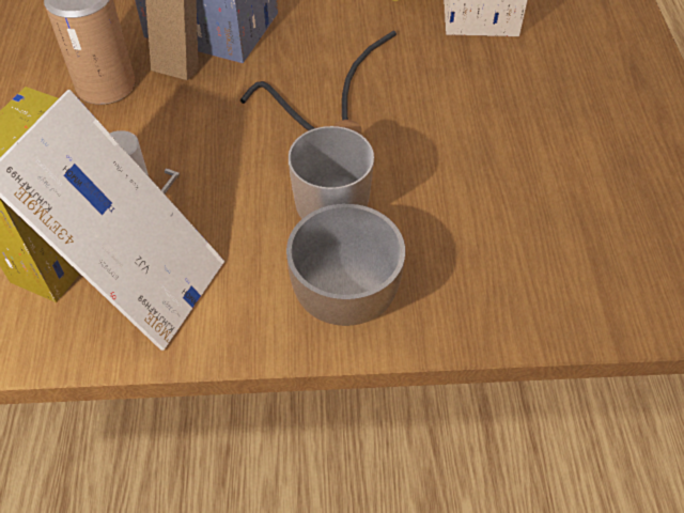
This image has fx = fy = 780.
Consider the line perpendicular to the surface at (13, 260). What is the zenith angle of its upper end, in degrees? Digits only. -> 90
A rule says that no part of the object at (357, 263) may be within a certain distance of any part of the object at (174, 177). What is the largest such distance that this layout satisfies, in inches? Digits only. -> 6.2
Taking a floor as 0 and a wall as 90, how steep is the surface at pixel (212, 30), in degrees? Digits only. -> 90
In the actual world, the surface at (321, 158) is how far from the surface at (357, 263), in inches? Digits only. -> 4.7
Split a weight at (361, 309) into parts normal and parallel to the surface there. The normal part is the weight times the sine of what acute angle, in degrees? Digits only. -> 3
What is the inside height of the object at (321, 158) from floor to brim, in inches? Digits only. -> 2.5
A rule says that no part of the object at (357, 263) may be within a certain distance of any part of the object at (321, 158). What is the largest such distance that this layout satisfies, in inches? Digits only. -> 0.2
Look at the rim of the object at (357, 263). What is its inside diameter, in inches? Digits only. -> 3.7
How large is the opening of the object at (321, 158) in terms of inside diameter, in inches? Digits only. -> 3.0
